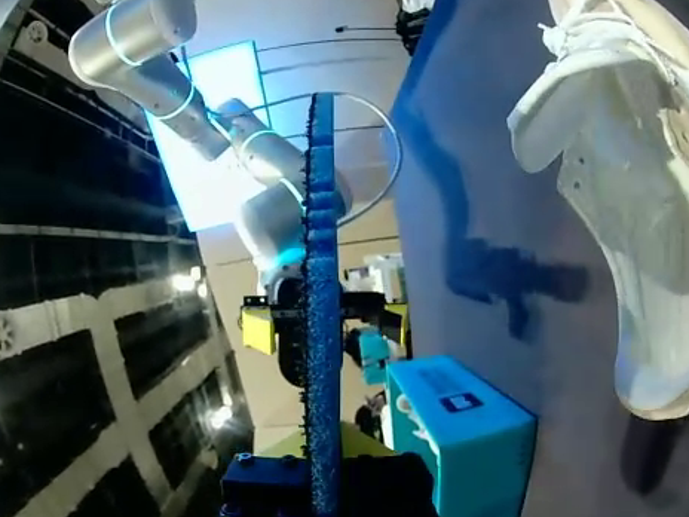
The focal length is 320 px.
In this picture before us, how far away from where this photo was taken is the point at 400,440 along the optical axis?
0.638 metres

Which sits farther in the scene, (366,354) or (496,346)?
(366,354)

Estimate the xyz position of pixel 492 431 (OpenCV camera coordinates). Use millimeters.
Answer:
(181, 199, 304)

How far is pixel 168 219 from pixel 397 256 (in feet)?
17.467

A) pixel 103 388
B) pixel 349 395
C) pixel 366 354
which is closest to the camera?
pixel 366 354

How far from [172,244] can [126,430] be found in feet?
11.990

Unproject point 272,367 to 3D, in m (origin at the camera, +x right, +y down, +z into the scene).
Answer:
(-0.599, 0.898, 2.447)

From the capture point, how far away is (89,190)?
11.876ft

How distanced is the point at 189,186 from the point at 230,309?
3.506ft

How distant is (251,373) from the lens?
8.038 ft

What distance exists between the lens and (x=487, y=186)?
40.7 centimetres

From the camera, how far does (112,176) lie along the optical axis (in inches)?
162.97

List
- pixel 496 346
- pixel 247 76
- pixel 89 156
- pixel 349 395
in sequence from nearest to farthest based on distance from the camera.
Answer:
pixel 496 346 < pixel 247 76 < pixel 349 395 < pixel 89 156

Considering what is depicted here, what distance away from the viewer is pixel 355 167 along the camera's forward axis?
83.92 inches

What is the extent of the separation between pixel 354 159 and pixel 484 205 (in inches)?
71.16

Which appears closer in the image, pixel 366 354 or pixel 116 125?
pixel 366 354

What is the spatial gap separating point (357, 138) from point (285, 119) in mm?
512

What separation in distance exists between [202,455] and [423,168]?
653.8cm

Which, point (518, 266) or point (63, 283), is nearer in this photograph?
point (518, 266)

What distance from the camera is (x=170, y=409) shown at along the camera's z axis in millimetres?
4471

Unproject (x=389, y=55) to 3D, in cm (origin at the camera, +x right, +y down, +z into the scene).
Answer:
(35.2, -155.7, 201.6)

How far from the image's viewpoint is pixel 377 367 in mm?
1758

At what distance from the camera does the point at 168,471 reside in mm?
3812
